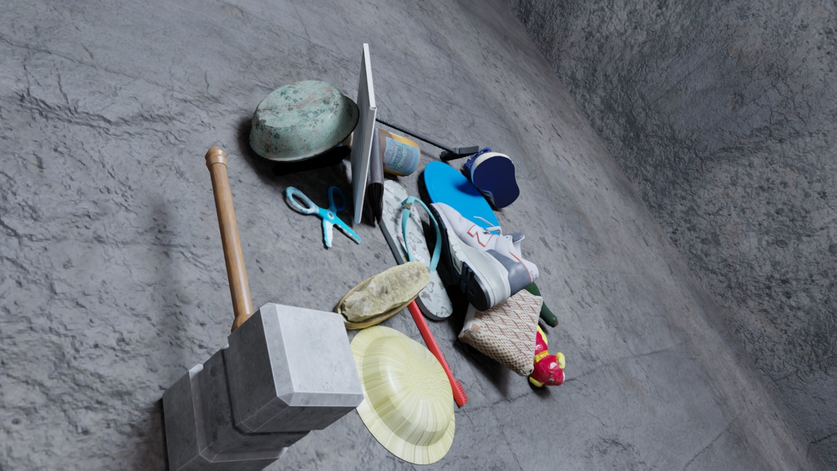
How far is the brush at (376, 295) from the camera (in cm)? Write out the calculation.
Edge pixels: (343, 317), (428, 270)
True size parallel to the image plane ≈ 13.1 cm
Apparent size = √((428 − 343)² + (317 − 270)²) = 97 px
Focal length ≈ 600 px
Depth = focal length × true size ÷ apparent size = 600 × 13.1 ÷ 97 = 81.0 cm
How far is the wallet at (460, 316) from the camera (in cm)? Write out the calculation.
Edge pixels: (453, 285), (471, 356)
True size parallel to the image plane ≈ 11.9 cm
Apparent size = √((471 − 453)² + (356 − 285)²) = 73 px
Depth = focal length × true size ÷ apparent size = 600 × 11.9 ÷ 73 = 97.8 cm
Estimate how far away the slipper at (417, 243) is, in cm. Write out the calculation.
Edge pixels: (384, 181), (450, 316)
True size parallel to the image plane ≈ 23.7 cm
Apparent size = √((450 − 384)² + (316 − 181)²) = 150 px
Depth = focal length × true size ÷ apparent size = 600 × 23.7 ÷ 150 = 94.8 cm
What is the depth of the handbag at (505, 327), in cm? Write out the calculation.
Edge pixels: (522, 290), (522, 376)
True size parallel to the image plane ≈ 13.8 cm
Apparent size = 376 − 290 = 86 px
Depth = focal length × true size ÷ apparent size = 600 × 13.8 ÷ 86 = 96.3 cm
